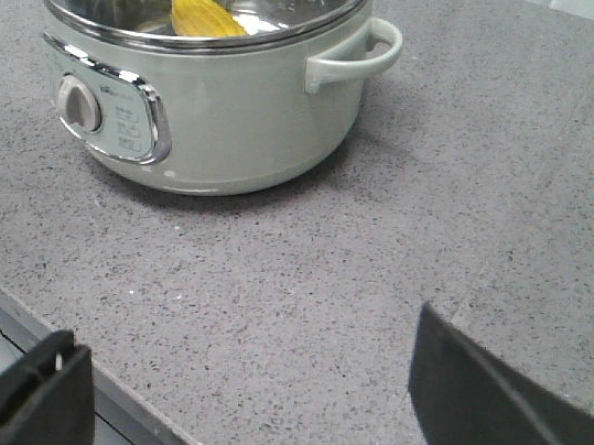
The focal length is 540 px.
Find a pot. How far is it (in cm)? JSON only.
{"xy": [183, 114], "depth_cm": 34.0}
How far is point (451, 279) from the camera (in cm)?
36.9
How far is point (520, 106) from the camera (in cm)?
50.5
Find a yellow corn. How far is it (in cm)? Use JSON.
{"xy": [198, 14], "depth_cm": 43.3}
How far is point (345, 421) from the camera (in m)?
0.30
